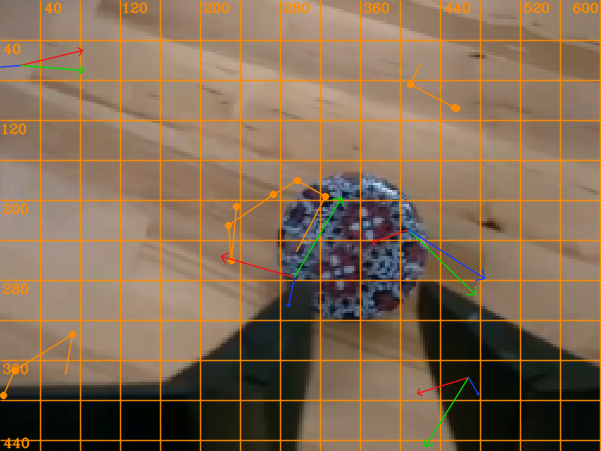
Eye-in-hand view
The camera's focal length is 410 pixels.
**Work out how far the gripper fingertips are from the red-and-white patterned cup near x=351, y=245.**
0.054 meters

